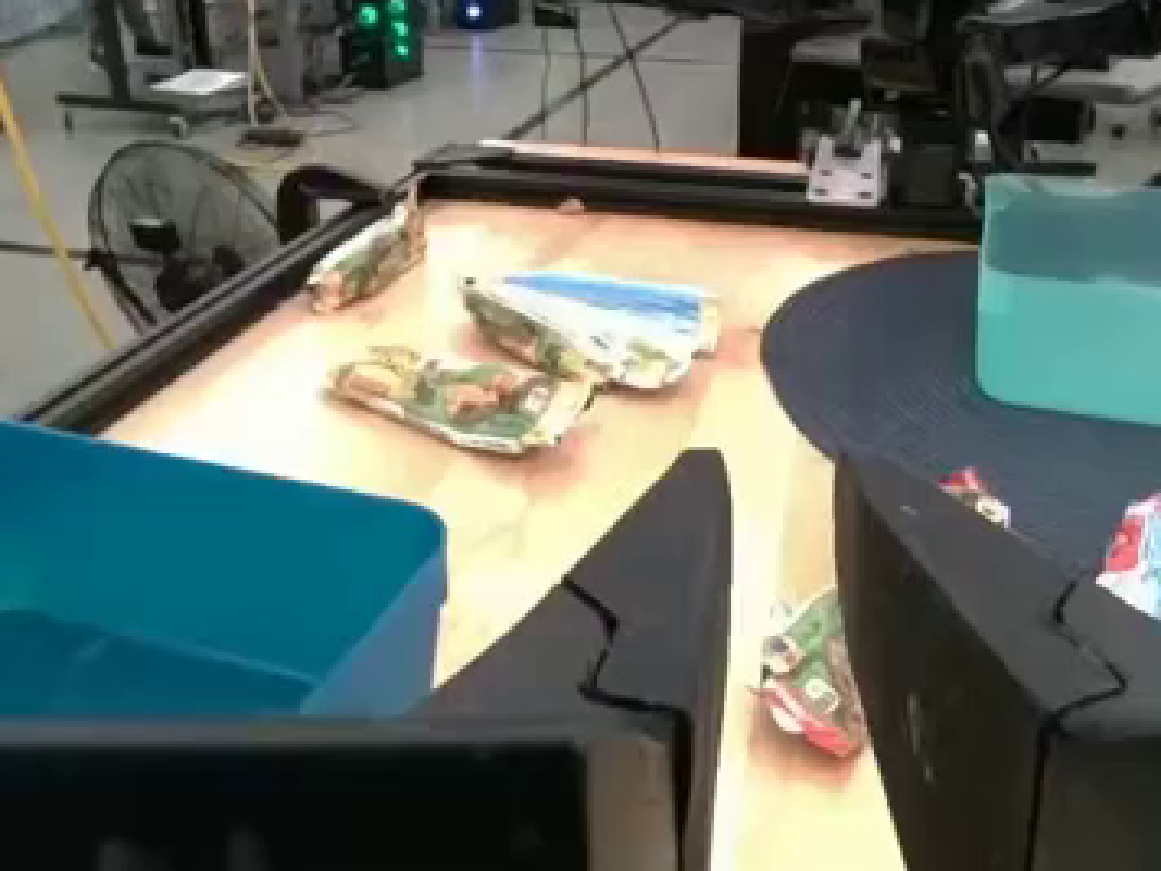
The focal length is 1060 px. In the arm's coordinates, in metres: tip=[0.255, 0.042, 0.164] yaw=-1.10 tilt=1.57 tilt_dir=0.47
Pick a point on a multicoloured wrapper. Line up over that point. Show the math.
Multicoloured wrapper: at (494, 409)
Going straight down, the gripper lands: below the picture
Offset right in the picture ≈ -0.085 m
Offset up in the picture ≈ 0.324 m
Picture right, in the arm's axes = (cos(yaw), sin(yaw)) = (cos(-1.10), sin(-1.10)) = (0.454, -0.891)
Picture up, in the arm's axes = (-sin(yaw), cos(yaw)) = (0.891, 0.454)
Move = offset right · picture right + offset up · picture up = -0.085 · (0.454, -0.891) + 0.324 · (0.891, 0.454) = (0.250, 0.223) m
Goal = tip + move = (0.255, 0.042) + (0.250, 0.223) = (0.505, 0.265) m
Length of the move = √(0.250² + 0.223²) = 0.335 m
Lined up before moving (within 0.02 m)? 0.335 ≥ 0.02, so no
